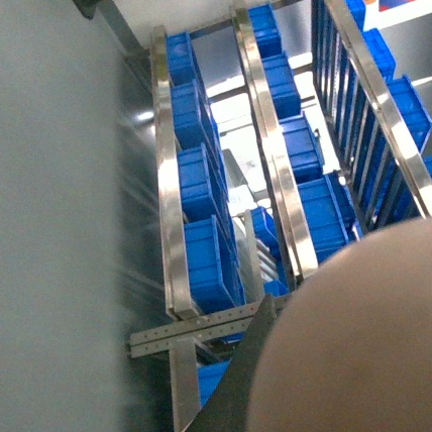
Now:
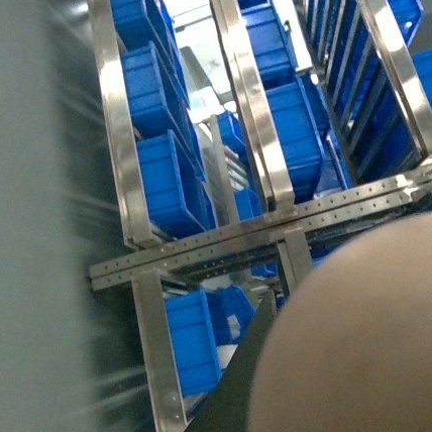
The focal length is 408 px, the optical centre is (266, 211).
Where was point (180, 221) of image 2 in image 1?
[216, 296]
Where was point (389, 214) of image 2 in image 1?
hidden
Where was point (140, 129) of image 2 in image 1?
[188, 214]
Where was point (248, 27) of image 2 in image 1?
[284, 133]
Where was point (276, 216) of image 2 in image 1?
hidden
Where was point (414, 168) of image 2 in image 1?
hidden
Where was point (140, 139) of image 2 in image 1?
[187, 222]
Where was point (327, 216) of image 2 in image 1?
hidden
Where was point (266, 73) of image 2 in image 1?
[298, 170]
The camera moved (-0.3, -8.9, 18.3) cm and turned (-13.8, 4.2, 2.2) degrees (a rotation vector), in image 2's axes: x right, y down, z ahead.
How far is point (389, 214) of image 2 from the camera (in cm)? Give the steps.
Match in image 1: hidden, so can't triangulate
Estimated depth ≈ 148.2 cm
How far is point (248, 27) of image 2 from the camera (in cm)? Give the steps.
Match in image 1: (284, 133)
Lens distortion: small
Corrected for the turn = (284, 133) rotated by (13.8, -4.2, -2.2) degrees = (249, 24)
Parallax in y = 24 − 27 = -3 px, too small to triangulate
Estimated depth ≈ 159.7 cm
